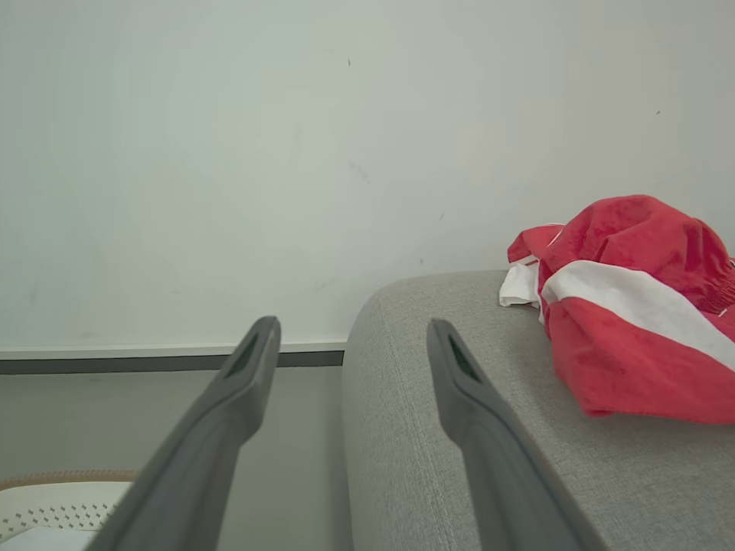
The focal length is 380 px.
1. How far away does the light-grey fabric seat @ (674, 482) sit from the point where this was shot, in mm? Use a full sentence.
Looking through the camera, the light-grey fabric seat @ (674, 482) is about 211mm away.
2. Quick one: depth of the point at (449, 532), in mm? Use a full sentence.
In camera coordinates, the point at (449, 532) has a depth of 214mm.
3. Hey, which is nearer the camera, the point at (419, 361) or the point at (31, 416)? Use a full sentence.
Weighing the point at (419, 361) against the point at (31, 416) for camera distance, the nearer is the point at (419, 361).
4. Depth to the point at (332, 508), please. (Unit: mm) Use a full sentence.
The estimated depth of the point at (332, 508) from the camera is 537mm.
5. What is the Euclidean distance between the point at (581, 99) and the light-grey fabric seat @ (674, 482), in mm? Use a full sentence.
The estimated distance from the light-grey fabric seat @ (674, 482) to the point at (581, 99) is 638mm.
